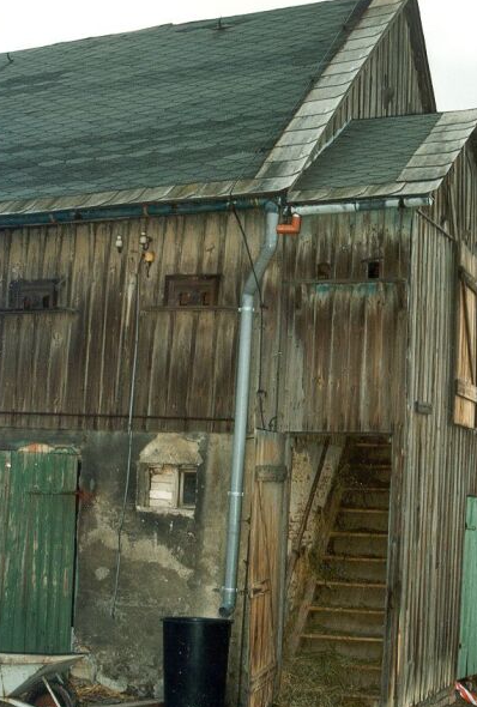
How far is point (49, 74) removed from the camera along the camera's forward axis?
666 inches

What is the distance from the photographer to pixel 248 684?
1050 centimetres

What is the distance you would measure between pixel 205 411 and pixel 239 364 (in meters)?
0.69

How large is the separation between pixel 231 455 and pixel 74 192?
11.4 feet

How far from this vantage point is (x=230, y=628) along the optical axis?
36.4 feet

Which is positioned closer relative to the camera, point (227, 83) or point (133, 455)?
point (133, 455)

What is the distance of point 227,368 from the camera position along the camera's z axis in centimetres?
1182

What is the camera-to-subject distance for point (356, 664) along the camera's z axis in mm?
12211

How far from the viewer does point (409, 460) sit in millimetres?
11257

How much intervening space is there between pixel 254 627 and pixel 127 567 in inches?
71.7

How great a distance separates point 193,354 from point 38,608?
130 inches

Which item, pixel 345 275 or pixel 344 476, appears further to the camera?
pixel 344 476

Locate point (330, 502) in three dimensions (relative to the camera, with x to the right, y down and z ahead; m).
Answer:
(1.12, 1.83, 13.66)

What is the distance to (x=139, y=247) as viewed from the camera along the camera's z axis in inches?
488

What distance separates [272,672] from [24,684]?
289 centimetres

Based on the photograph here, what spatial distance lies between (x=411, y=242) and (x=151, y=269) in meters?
2.86

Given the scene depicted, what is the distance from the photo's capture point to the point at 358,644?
1242cm

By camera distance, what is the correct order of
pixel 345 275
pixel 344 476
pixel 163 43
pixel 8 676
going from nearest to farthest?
pixel 8 676 → pixel 345 275 → pixel 344 476 → pixel 163 43

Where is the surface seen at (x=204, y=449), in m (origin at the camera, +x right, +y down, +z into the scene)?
(-0.36, 1.01, 11.75)

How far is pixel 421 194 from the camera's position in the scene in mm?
10788

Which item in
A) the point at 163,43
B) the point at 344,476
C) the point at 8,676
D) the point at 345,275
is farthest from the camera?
the point at 163,43

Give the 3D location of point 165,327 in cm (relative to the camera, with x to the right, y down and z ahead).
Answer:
(-79, -28, 1220)

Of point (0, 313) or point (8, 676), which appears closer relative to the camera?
point (8, 676)
